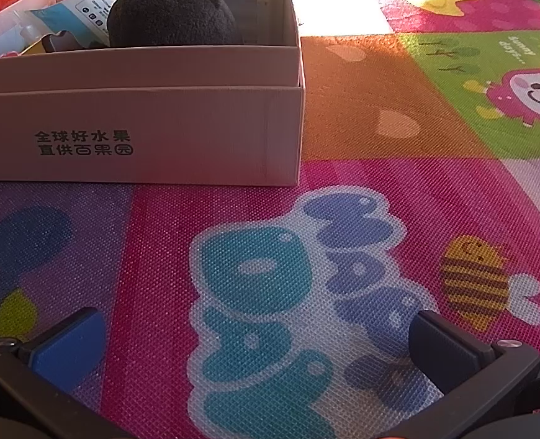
[request] Is it the case that the surface at (179,273) is closer to the camera than the surface at (13,195)?
[reply] Yes.
[request] What's the depth of the pale cardboard box at pixel (120,133) in this frame? Reply in plain English.
[reply] Maybe 19.9 cm.
[request] The surface at (316,359) is how far from the surface at (305,41)? Reply in plain English.
[reply] Roughly 29.5 cm in a straight line.
